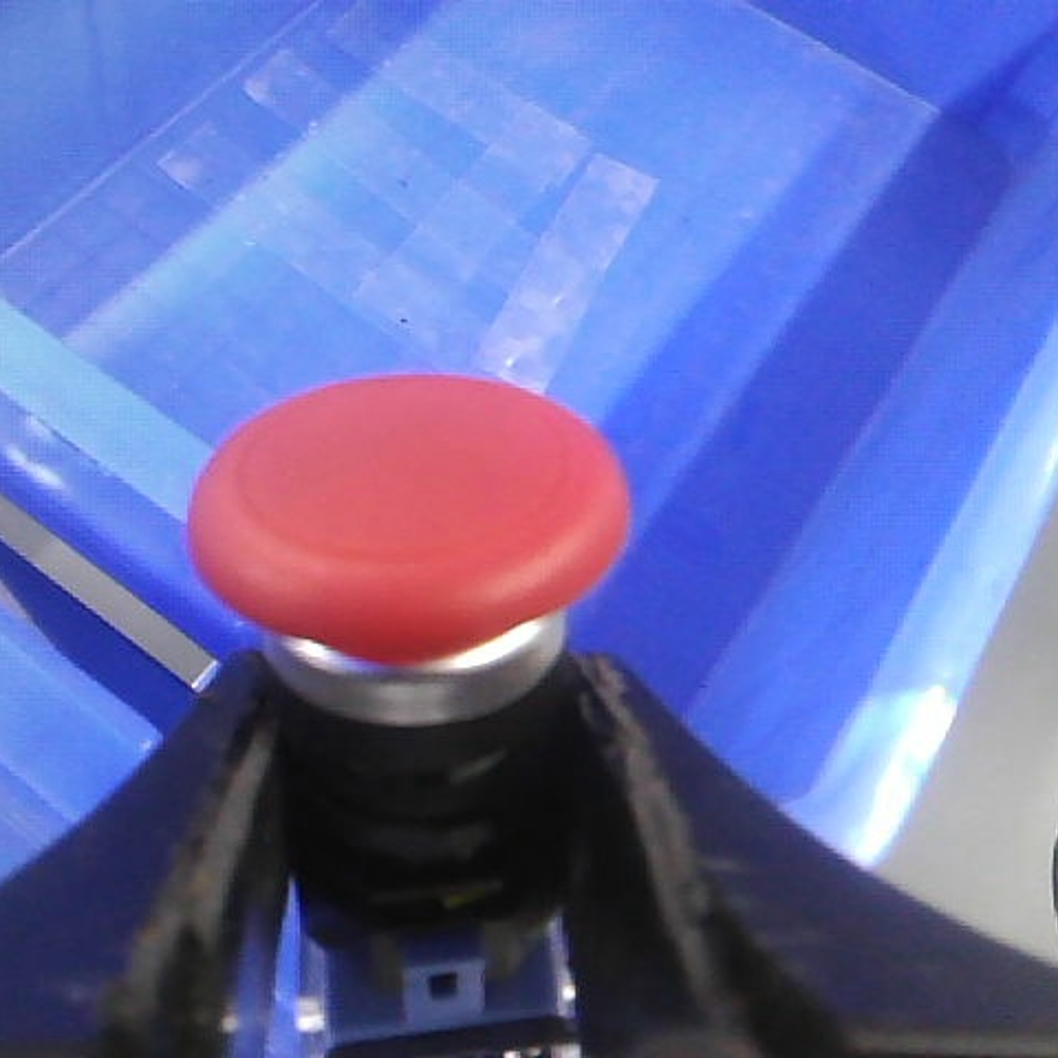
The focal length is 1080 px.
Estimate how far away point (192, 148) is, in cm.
44.6
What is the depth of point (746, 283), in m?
0.453
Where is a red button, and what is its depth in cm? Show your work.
Pixel: (411, 514)
Edge pixels: (188, 520), (629, 520)
Size in pixels = 629 − 188 = 441 px
Actual size ≈ 3.8 cm
Distance = focal length × actual size / size in pixels = 1080 × 3.8 / 441 = 9.3 cm
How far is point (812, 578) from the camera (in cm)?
32.5
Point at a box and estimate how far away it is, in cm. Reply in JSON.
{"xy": [437, 245], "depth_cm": 44.1}
